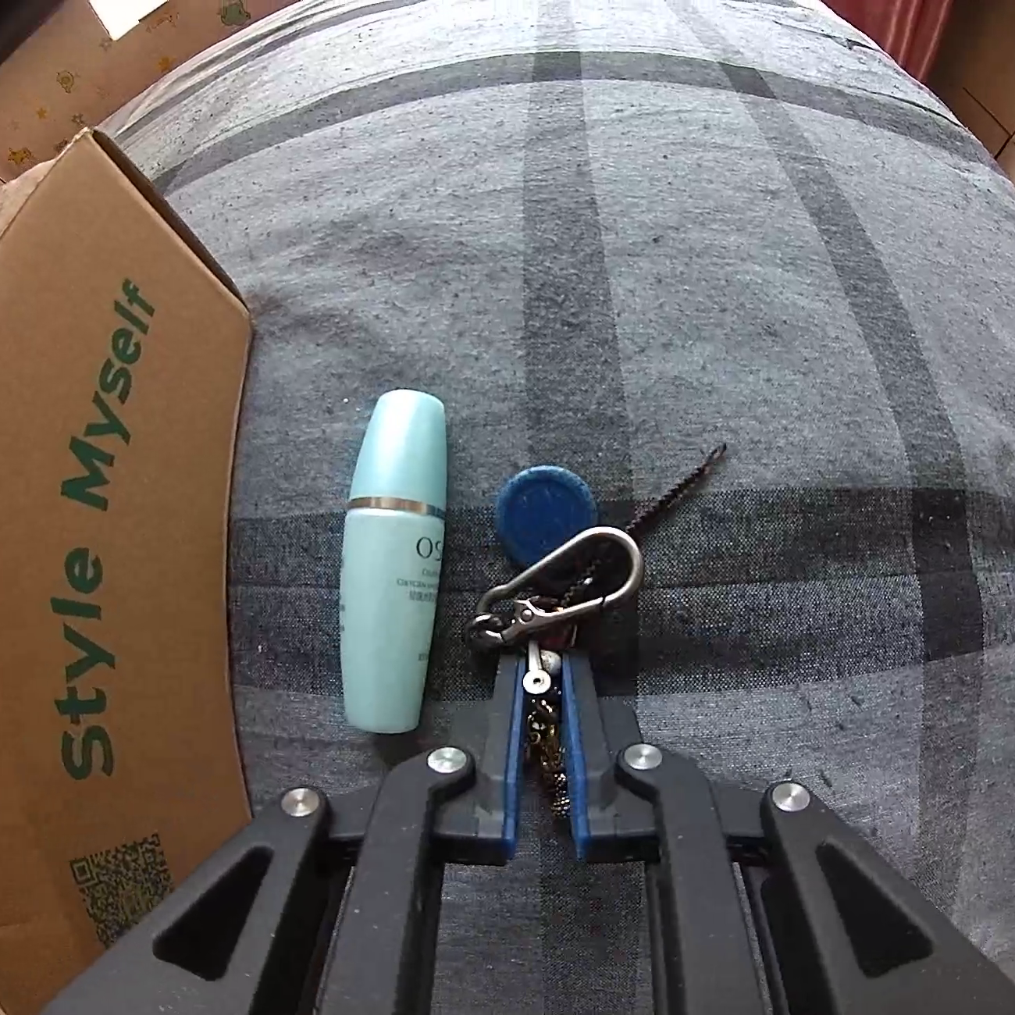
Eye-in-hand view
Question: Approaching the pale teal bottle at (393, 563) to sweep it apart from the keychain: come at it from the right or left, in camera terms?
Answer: right

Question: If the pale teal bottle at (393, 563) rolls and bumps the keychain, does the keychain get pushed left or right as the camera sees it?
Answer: right

